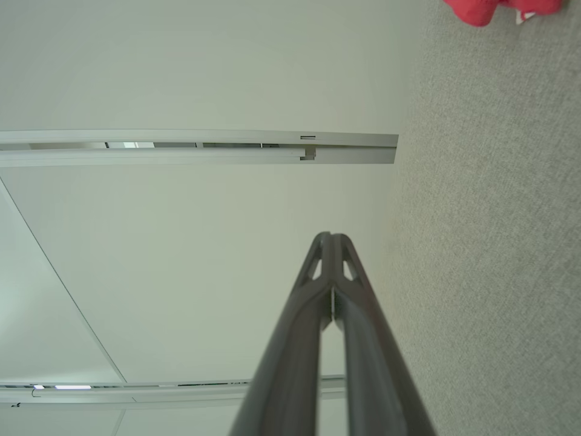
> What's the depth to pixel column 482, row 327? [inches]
7.6in
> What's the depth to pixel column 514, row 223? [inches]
6.3in
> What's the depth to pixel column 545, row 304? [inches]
5.5in
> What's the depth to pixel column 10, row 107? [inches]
24.8in
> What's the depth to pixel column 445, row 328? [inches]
9.7in
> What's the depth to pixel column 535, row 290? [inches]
5.7in
